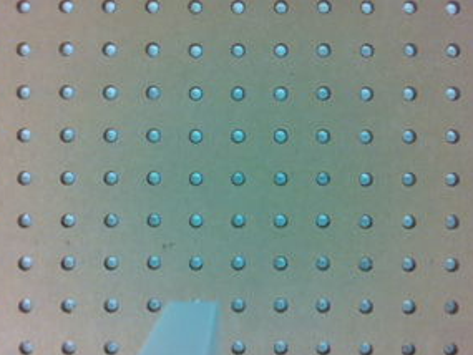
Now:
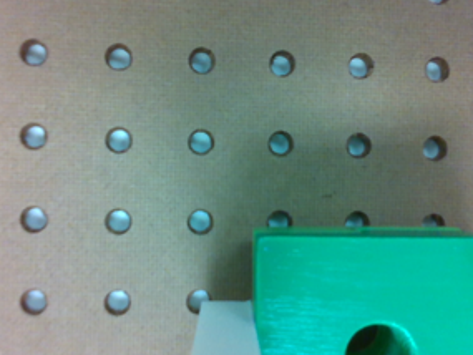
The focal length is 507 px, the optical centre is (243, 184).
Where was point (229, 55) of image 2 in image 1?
out of view
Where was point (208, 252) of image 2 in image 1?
out of view
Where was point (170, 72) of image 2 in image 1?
out of view
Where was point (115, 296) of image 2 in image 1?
out of view
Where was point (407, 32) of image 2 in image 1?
out of view
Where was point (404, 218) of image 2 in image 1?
out of view
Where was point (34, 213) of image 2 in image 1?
out of view
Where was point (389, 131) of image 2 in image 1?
out of view
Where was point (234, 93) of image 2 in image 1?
out of view
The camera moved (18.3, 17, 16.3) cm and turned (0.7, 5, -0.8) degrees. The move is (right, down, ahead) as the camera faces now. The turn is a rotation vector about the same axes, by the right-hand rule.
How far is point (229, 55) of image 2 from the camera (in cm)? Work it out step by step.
Same point in image 1: out of view, so can't triangulate
Depth ≈ 16.0 cm
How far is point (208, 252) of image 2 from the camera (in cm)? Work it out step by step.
Same point in image 1: out of view, so can't triangulate
Depth ≈ 16.2 cm
